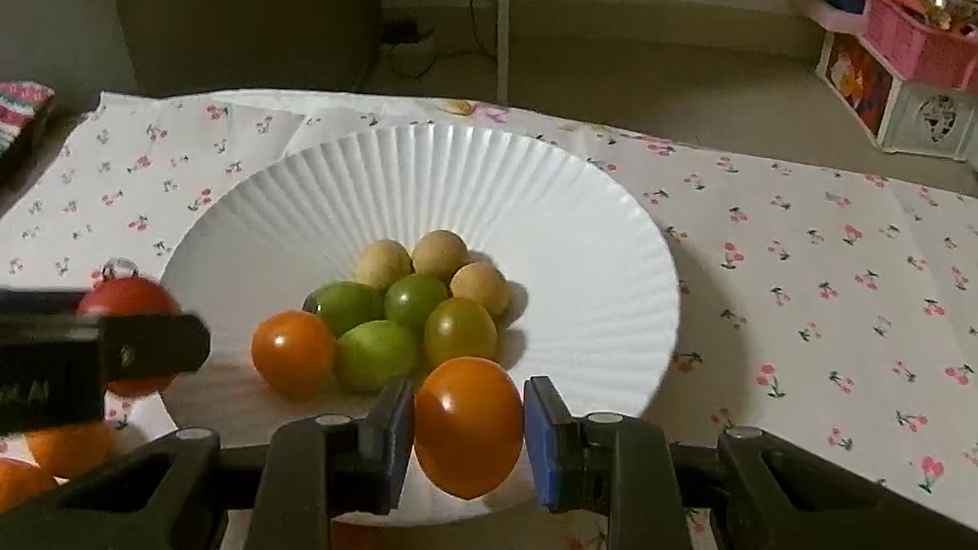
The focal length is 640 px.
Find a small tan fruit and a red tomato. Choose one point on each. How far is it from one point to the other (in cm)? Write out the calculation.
Small tan fruit: at (479, 283), depth ≈ 26.0 cm
Red tomato: at (470, 413), depth ≈ 13.3 cm
Difference in the image plane ≈ 2.1 cm
Depth difference = 26.0 - 13.3 = 12.7 cm
Straight-line distance = sqrt(difference in the image plane^2 + depth difference^2) = sqrt(2.1^2 + 12.7^2) = 12.9 cm
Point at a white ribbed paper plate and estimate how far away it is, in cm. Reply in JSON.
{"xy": [593, 318], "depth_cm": 24.9}
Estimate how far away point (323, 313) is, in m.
0.249
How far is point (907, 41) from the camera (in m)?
0.846
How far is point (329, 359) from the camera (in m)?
0.218
